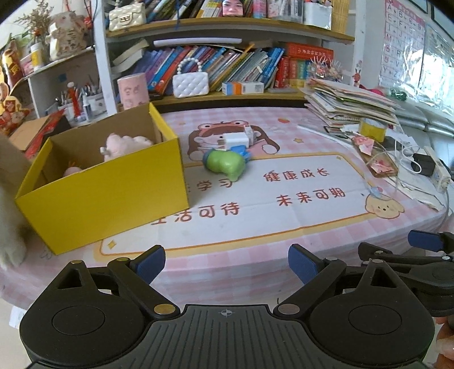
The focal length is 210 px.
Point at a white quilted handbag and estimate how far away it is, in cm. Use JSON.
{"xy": [193, 83], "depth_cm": 66.5}
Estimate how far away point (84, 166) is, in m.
0.387
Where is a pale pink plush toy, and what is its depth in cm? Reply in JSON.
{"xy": [119, 146], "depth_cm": 34.7}
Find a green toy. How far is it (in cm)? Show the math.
Position in the image: (230, 163)
Opposite edges: (210, 150), (245, 167)
Size in pixels = √((245 - 210)² + (167 - 150)²) = 39 px
Actual size ≈ 7.1 cm
Distance = focal length · actual size / size in pixels = 210 · 7.1 / 39 = 38.2 cm
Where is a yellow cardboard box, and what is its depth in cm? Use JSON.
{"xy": [115, 196], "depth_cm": 24.9}
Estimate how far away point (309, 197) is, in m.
0.349
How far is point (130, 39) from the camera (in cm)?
57.6
